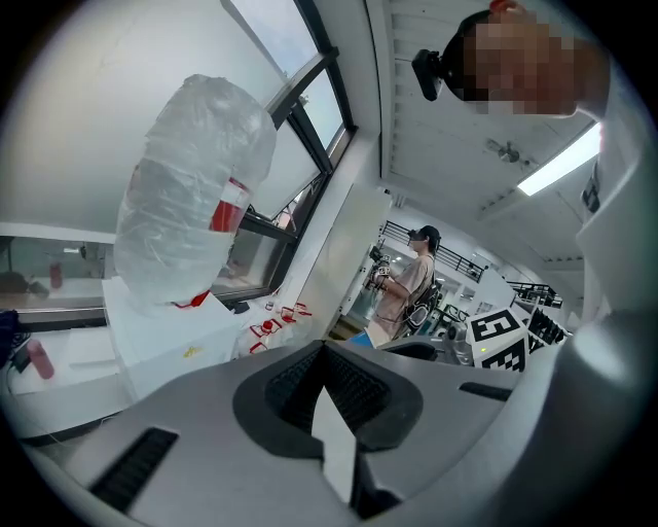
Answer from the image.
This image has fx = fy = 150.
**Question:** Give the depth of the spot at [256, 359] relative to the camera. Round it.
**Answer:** 7 centimetres

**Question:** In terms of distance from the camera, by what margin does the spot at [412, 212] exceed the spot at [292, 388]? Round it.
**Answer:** 634 centimetres

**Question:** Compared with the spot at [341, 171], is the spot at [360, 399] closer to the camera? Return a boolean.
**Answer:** true

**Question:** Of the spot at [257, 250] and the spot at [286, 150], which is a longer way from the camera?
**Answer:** the spot at [257, 250]

